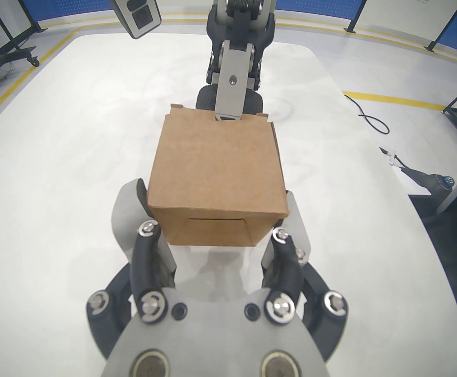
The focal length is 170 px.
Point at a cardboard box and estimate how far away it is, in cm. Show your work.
Position in the image: (216, 189)
Edge pixels: (151, 174), (283, 177)
Size in pixels = √((283 - 151)² + (177 - 174)²) = 132 px
True size ≈ 7.6 cm
Depth = focal length × true size / size in pixels = 170 × 7.6 / 132 = 9.8 cm
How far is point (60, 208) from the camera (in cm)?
16.8
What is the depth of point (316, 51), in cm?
174.2
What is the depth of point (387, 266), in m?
0.16
